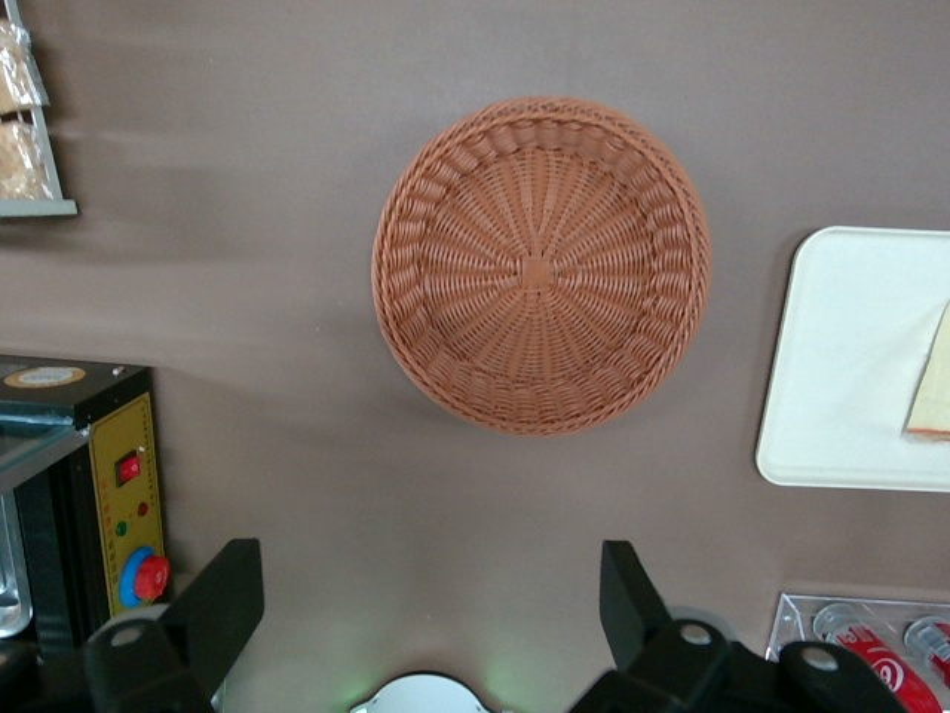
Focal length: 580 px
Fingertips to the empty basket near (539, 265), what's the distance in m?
approx. 0.408 m
